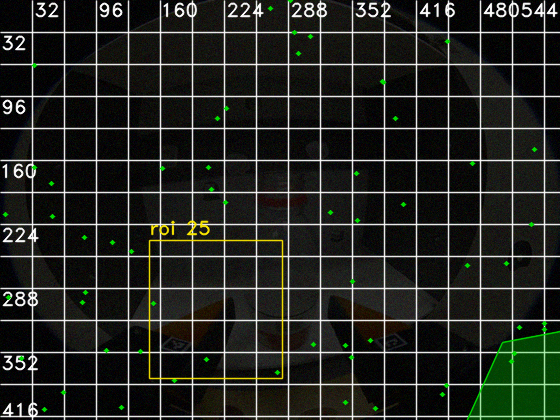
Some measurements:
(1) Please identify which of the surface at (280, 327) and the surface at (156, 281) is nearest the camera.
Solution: surface at (280, 327)
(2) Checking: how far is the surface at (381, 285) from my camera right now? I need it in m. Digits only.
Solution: 0.276
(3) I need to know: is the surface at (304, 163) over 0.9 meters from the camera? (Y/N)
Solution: N
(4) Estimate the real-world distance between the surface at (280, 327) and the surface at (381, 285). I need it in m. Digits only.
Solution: 0.240
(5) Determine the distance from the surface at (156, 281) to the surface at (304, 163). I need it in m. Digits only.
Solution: 0.409
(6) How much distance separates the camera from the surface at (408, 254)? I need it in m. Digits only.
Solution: 0.280
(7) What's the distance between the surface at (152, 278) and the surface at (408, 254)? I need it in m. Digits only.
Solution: 0.502
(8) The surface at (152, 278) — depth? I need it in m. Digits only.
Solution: 0.292
